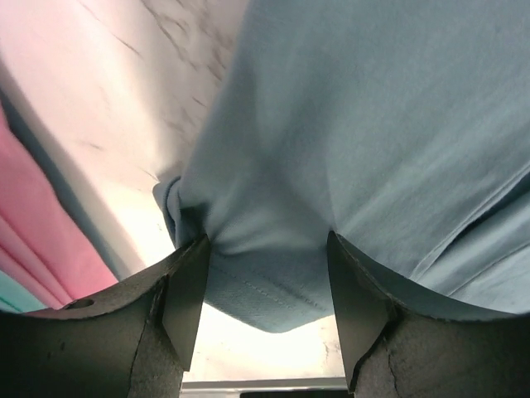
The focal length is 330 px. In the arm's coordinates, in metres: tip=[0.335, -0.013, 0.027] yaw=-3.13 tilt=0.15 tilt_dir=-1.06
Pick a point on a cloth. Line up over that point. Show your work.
Cloth: at (368, 120)
Spot straight below the gripper: (266, 235)
Offset right in the image ≈ 0.038 m
Offset up in the image ≈ 0.056 m
Image right, in the arm's axes = (cos(yaw), sin(yaw)) = (cos(-3.13), sin(-3.13)) = (-1.000, -0.012)
Image up, in the arm's axes = (-sin(yaw), cos(yaw)) = (0.012, -1.000)
Move = offset right · image right + offset up · image up = 0.038 · (-1.000, -0.012) + 0.056 · (0.012, -1.000) = (-0.037, -0.056) m
Goal = tip + move = (0.335, -0.013) + (-0.037, -0.056) = (0.298, -0.069) m
Distance to move = √((-0.037)² + (-0.056)²) = 0.067 m
Lined up to begin with (within 0.02 m)? 0.067 ≥ 0.02, so no
